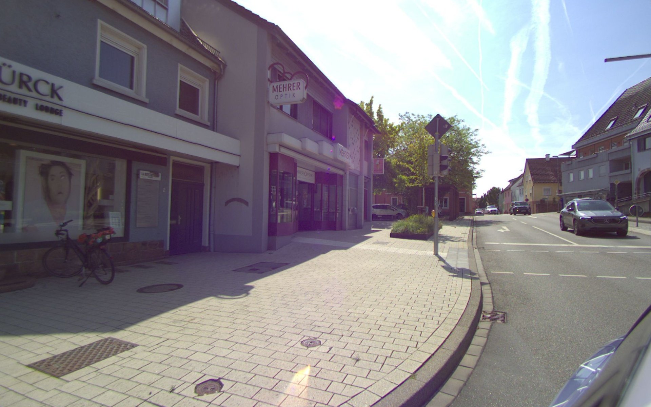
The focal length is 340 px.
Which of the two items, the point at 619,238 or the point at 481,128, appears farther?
the point at 481,128

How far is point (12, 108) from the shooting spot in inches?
215

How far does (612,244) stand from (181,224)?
14721 millimetres

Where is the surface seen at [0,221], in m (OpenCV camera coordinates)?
(-6.24, 0.41, 6.55)

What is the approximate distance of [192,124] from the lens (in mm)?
8862

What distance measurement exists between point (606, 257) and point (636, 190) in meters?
40.6

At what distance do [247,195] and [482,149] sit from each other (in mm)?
30596

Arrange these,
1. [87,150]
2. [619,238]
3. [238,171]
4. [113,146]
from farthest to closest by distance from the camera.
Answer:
[619,238] → [238,171] → [113,146] → [87,150]

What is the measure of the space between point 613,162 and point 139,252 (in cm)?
4975

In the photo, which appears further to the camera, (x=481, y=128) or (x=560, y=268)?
(x=481, y=128)

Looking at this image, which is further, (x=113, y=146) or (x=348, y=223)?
(x=348, y=223)

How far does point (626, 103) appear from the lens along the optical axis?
42347mm

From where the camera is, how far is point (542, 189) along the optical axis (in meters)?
68.6

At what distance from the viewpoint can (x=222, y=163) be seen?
11.0 meters

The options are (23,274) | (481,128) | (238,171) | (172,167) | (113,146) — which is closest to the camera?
(23,274)

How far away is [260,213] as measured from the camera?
10303mm

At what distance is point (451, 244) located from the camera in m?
12.1

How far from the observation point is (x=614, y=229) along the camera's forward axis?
1440cm

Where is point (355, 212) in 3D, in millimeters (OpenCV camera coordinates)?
(1742, 611, 17035)

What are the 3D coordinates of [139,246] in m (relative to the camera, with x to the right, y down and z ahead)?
(-4.63, 1.16, 8.60)

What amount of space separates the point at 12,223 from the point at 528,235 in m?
18.0

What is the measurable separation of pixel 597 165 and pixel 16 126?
5739 cm

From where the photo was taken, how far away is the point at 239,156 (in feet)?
34.8
